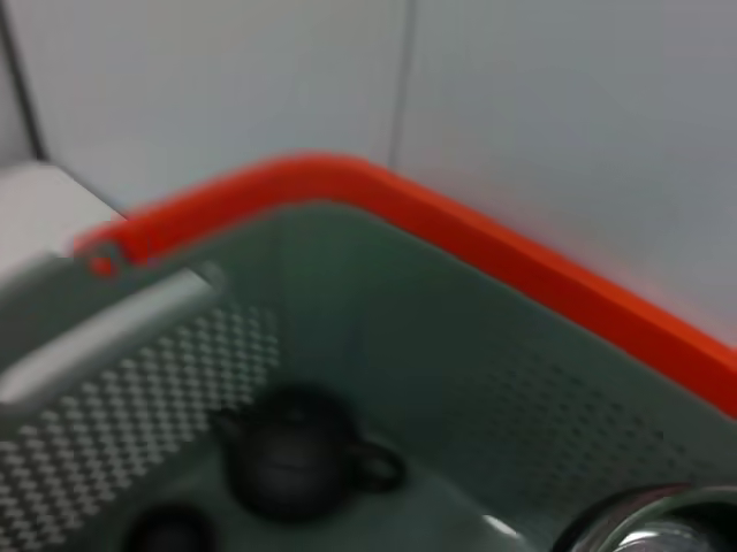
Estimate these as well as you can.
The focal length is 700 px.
<question>Can you tell if pixel (557, 290) is more than 54 centimeters away from the camera?
A: Yes B: No</question>
<answer>B</answer>
<question>Not the pixel distance, the real one: how far is pixel (557, 290) from pixel (43, 495)?
A: 87.8 centimeters B: 26.1 centimeters C: 47.9 centimeters D: 161.0 centimeters</question>
<answer>B</answer>
<question>Is the distance from the camera to pixel (131, 285) smaller than the distance from the camera to pixel (373, 87)?
A: Yes B: No</question>
<answer>A</answer>
